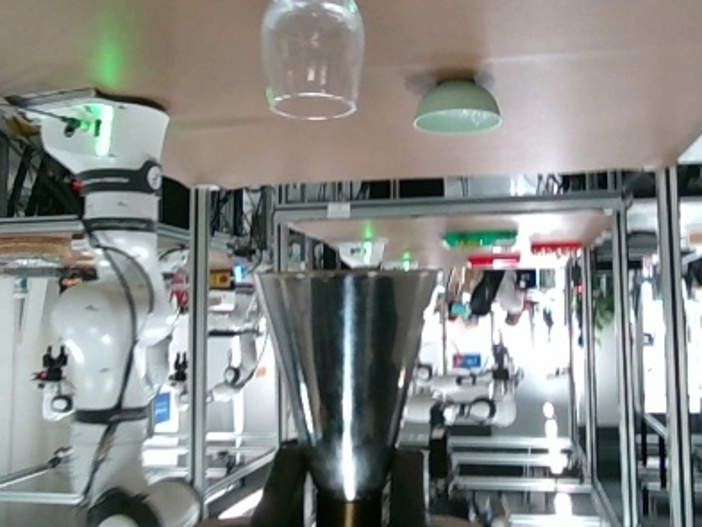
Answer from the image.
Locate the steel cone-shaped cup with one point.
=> (347, 374)
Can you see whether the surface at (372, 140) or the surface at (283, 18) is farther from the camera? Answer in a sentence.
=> Of the surface at (372, 140) and the surface at (283, 18), the one farther from the camera is the surface at (372, 140).
